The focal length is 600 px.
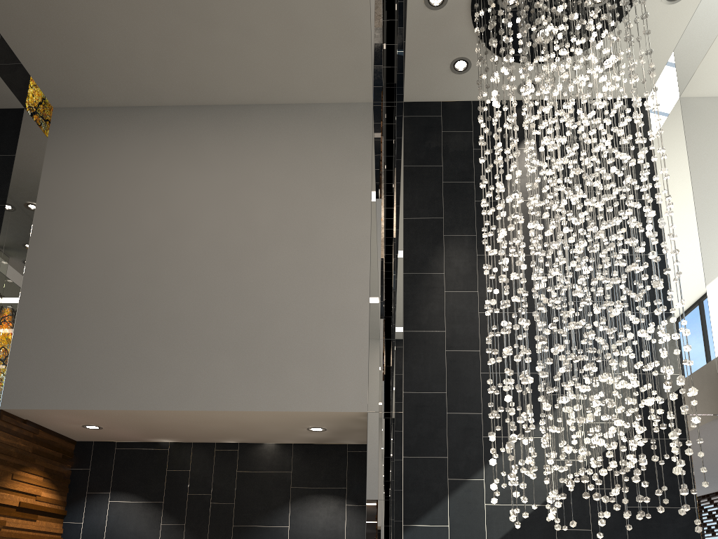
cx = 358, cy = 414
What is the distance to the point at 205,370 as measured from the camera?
208 inches

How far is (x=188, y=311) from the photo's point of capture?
17.8 feet

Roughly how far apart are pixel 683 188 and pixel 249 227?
158 inches

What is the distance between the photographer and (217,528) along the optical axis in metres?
6.21

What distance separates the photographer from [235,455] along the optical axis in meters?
6.39

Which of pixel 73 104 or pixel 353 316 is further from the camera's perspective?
pixel 73 104

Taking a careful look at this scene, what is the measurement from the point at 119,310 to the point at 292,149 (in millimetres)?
2246

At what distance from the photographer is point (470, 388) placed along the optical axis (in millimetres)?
5128

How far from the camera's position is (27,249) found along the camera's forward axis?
18.6 ft

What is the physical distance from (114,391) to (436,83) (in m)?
4.10

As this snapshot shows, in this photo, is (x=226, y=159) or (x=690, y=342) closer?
(x=690, y=342)

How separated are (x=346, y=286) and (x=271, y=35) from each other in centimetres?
222

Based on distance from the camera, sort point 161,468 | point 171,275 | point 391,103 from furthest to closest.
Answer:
point 161,468
point 391,103
point 171,275

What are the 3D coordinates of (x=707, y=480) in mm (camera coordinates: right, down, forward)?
(2795, 524, 4844)

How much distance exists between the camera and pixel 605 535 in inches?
188

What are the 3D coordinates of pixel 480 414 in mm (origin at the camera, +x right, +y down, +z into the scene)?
(1019, -4, 5066)

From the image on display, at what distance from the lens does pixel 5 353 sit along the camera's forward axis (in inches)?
213

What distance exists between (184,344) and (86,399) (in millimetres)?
966

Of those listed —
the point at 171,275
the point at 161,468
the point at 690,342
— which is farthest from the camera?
the point at 161,468

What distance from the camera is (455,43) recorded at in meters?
5.25

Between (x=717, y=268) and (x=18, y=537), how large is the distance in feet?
22.0

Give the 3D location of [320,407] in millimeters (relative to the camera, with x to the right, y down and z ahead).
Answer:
(-331, -64, 5145)

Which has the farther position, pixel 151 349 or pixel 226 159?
pixel 226 159
